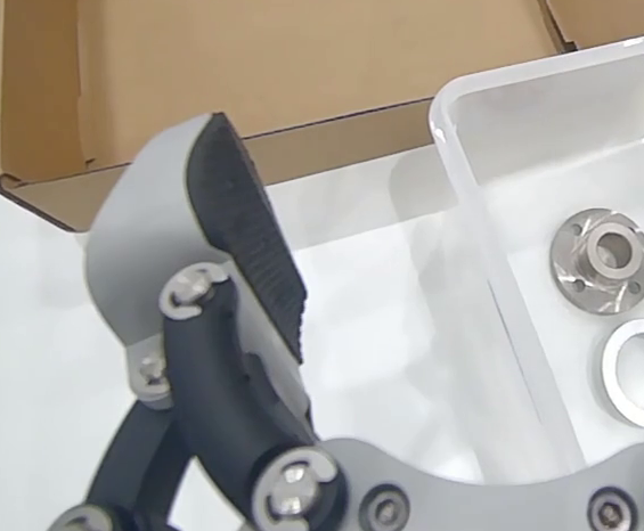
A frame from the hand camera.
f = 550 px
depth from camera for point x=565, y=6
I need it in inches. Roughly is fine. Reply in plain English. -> The depth is 12 in.
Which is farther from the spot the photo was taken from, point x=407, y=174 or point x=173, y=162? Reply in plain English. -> Point x=407, y=174, it's more distant.
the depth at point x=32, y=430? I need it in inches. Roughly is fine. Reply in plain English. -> Point x=32, y=430 sits about 12 in away.
